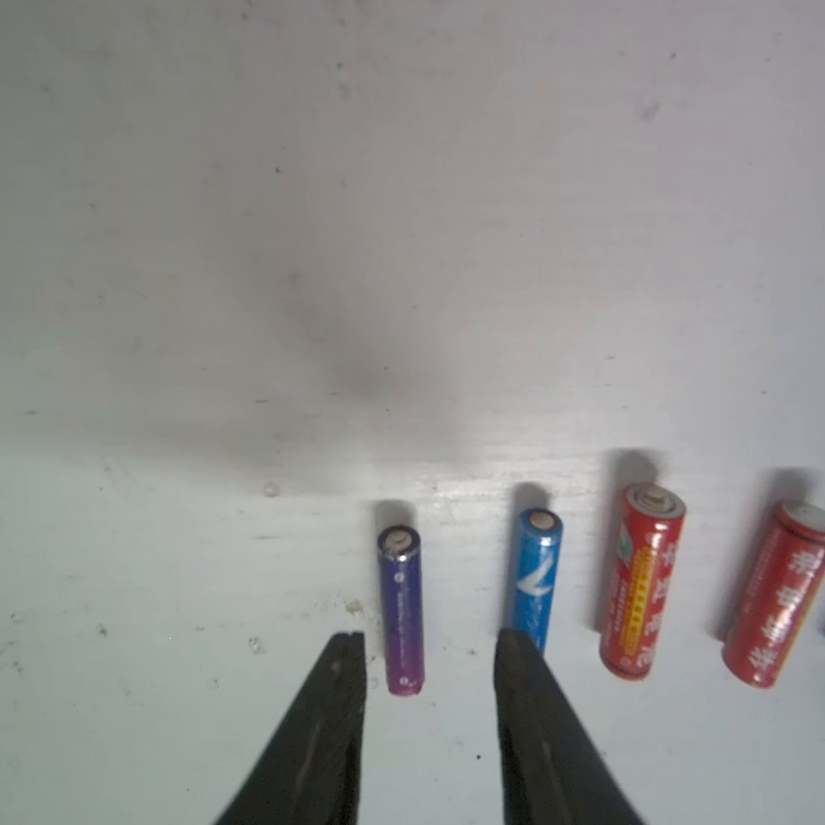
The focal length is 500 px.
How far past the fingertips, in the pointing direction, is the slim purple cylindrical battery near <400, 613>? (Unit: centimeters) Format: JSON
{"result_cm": 1.8}
